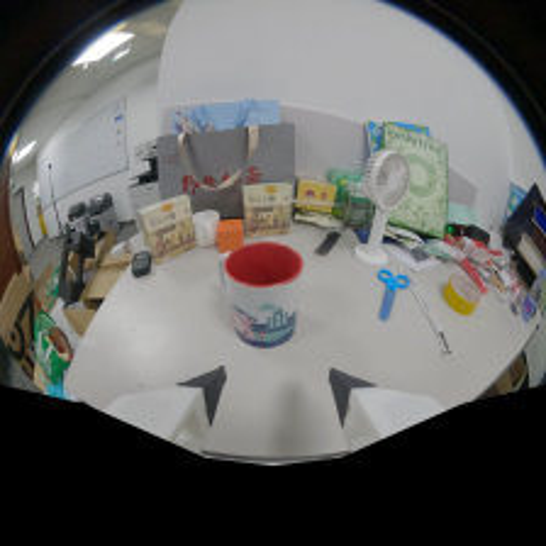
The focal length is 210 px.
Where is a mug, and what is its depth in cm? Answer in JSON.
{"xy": [274, 303], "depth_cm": 19.3}
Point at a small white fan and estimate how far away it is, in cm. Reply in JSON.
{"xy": [388, 171], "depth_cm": 27.8}
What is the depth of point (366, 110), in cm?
42.9
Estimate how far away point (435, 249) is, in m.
0.388
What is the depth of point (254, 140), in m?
0.349
